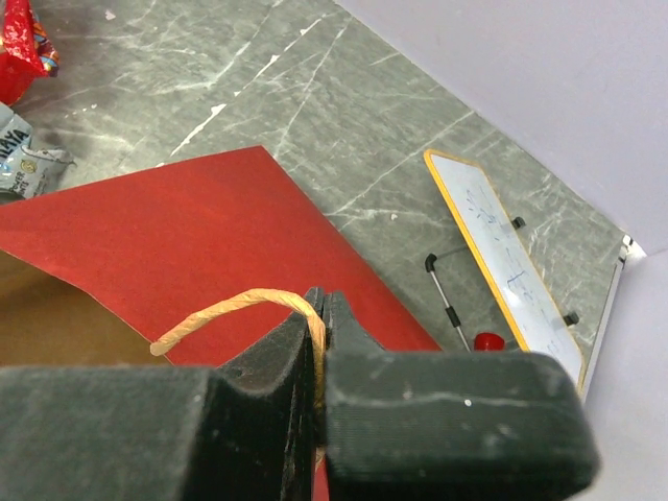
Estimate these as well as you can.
Operator: which of the point at x=290, y=206 and the point at x=154, y=20 does the camera see from farther away
Robot: the point at x=154, y=20
Operator: Depth of the point at x=607, y=348 from the viewer in millimeters? A rough figure will do.
Robot: 602 mm
Operator: which of the point at x=370, y=200 and the point at x=244, y=171 does the camera see from farther away
Robot: the point at x=370, y=200
